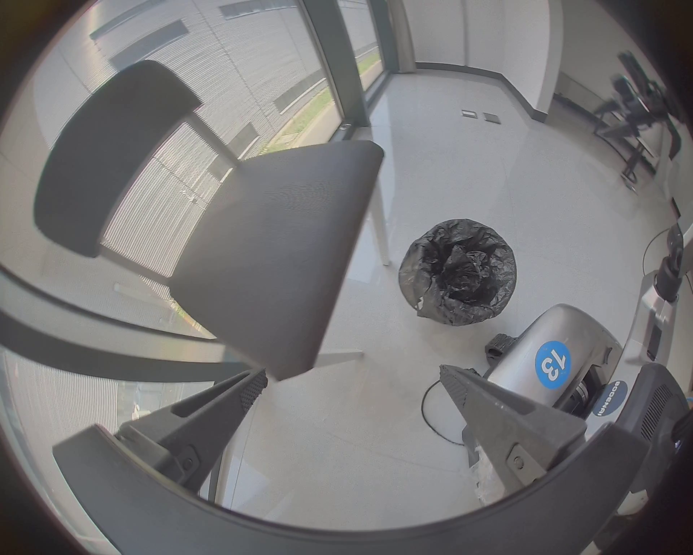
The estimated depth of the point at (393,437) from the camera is 0.458 m.
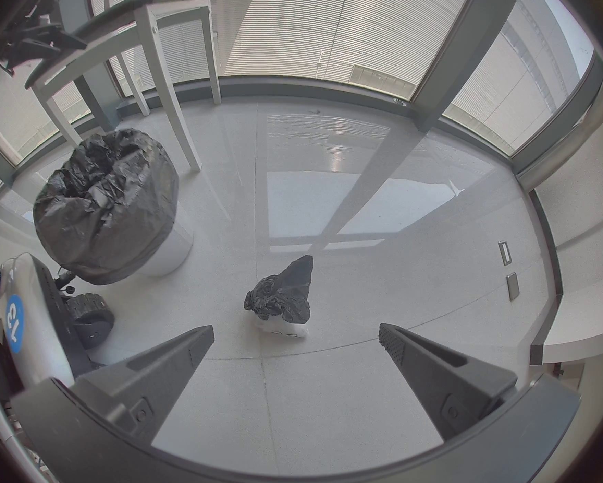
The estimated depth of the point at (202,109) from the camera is 0.545 m.
